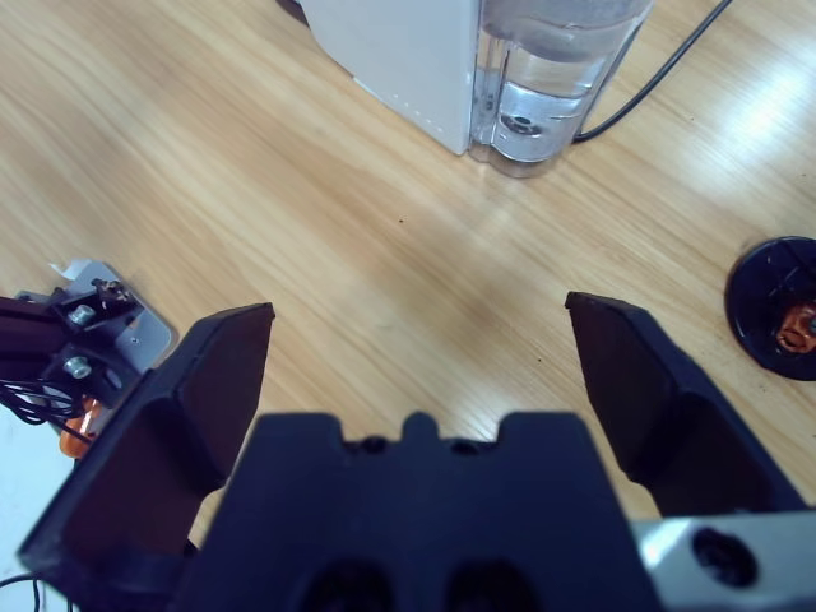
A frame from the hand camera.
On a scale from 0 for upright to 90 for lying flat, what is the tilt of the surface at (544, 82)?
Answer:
5°
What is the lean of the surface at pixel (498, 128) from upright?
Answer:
1°
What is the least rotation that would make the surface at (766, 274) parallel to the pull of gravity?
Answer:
84°
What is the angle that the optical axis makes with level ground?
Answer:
78°
